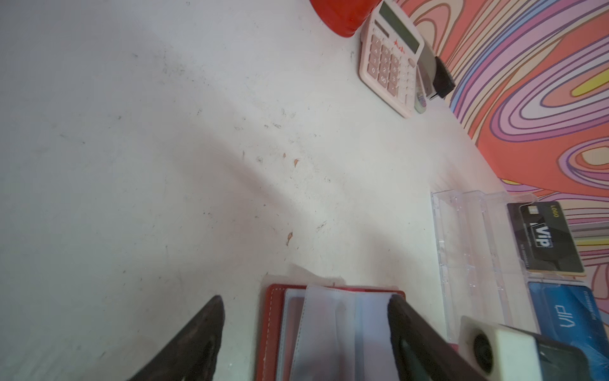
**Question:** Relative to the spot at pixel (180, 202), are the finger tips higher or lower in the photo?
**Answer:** lower

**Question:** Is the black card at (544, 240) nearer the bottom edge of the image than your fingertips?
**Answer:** no

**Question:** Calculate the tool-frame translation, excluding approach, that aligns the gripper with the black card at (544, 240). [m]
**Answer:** 0.309 to the right, then 0.092 down

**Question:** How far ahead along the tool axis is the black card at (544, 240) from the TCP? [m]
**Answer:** 0.152

